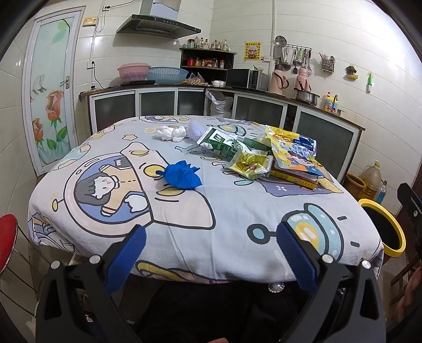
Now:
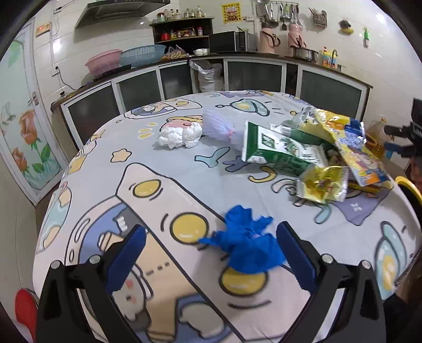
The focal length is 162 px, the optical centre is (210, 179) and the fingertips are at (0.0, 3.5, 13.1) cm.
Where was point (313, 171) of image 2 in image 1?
[241, 154]
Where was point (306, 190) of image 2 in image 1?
[234, 166]
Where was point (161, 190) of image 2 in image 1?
[147, 154]
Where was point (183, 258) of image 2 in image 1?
[144, 180]
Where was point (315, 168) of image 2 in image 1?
[243, 153]
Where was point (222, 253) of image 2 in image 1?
[166, 182]
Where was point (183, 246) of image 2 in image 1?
[147, 176]
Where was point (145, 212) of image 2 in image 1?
[134, 160]
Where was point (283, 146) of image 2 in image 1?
[230, 144]
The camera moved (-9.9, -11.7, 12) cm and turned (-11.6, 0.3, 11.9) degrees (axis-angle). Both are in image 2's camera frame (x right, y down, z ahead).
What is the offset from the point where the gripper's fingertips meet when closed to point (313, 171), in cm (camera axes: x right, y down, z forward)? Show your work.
Same point in image 1: (241, 154)
Lens distortion: too large to triangulate
Estimated depth: about 19.4 cm
Right of the camera: about 14.3 cm
Down from the camera: about -1.2 cm
From the fingertips = (right, down, depth) - fingertips = (14.3, -1.2, 19.4) - (0.0, 3.5, 13.1) = (14.3, -4.7, 6.3) cm
Is that point where the fingertips would close? no
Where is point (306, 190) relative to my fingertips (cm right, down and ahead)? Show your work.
Same point in image 1: (234, 166)
Lens distortion: too large to triangulate
Estimated depth: about 19.5 cm
Right of the camera: about 13.1 cm
Down from the camera: about 1.5 cm
From the fingertips = (right, down, depth) - fingertips = (13.1, 1.5, 19.5) - (0.0, 3.5, 13.1) = (13.1, -2.0, 6.4) cm
Is that point where the fingertips would close? no
